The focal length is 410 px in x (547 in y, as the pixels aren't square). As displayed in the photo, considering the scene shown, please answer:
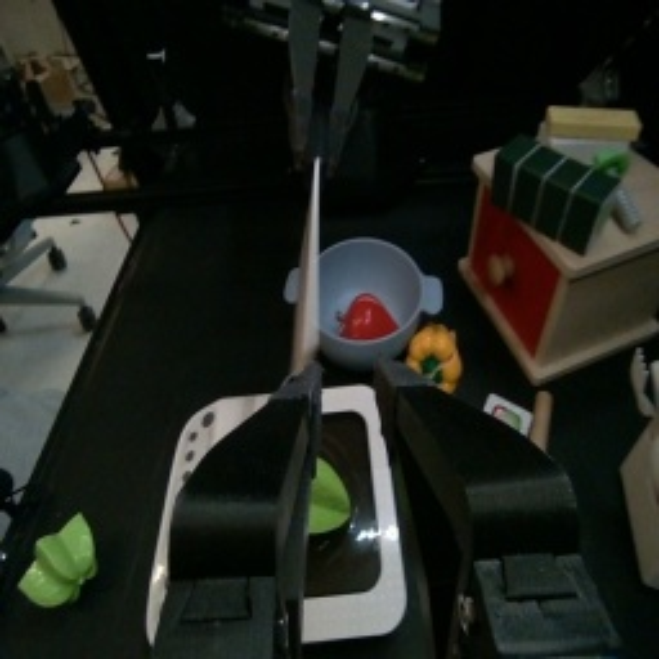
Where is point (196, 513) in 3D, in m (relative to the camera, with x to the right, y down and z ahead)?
(-0.024, 0.024, 0.072)

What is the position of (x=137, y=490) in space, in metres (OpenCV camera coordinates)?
(-0.168, 0.105, 0.353)

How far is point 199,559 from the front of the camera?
7.1 centimetres

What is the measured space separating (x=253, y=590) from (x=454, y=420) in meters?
0.054

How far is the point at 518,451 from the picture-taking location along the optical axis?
8.5cm

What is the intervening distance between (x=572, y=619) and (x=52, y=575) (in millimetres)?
344

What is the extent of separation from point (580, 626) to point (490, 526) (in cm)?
1.7

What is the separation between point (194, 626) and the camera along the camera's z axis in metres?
0.066

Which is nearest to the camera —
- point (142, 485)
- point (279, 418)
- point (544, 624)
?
point (544, 624)

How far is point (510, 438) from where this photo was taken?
0.090 m

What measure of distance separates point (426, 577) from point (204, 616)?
0.060m

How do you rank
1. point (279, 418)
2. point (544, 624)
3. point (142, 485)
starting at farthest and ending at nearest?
point (142, 485), point (279, 418), point (544, 624)

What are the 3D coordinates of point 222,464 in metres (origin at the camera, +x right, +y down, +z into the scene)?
(-0.022, 0.021, 0.083)

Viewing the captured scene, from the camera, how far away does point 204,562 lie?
0.071 meters

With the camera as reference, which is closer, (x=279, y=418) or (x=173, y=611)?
(x=173, y=611)

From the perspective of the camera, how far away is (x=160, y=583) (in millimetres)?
300

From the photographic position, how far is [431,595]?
0.102 metres

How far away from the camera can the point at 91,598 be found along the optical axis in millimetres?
308

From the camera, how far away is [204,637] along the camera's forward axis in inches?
2.57

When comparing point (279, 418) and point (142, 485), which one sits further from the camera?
point (142, 485)
